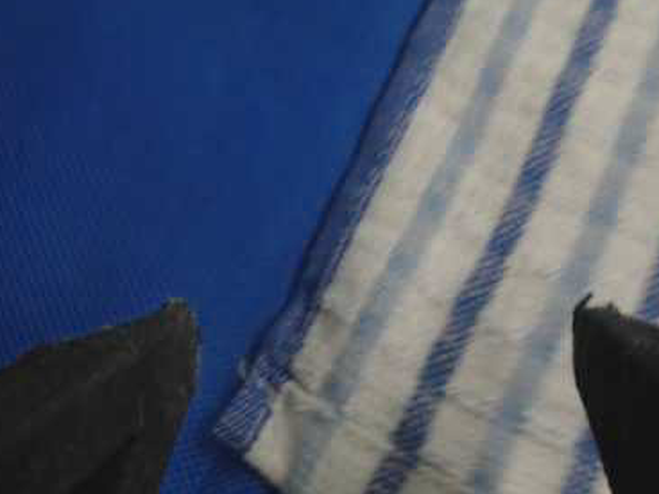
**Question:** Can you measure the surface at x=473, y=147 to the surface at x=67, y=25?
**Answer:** about 74 millimeters

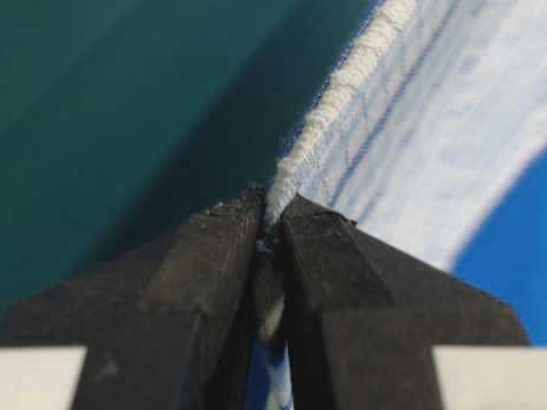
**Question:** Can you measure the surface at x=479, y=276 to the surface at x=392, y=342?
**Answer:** about 311 millimeters

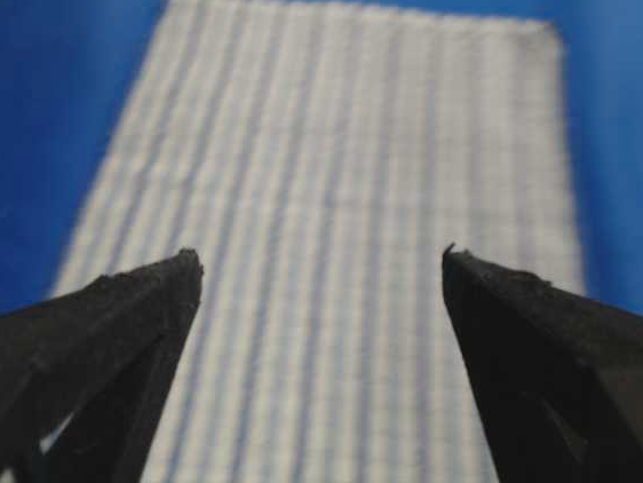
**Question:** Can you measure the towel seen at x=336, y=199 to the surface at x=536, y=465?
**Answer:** about 276 millimeters

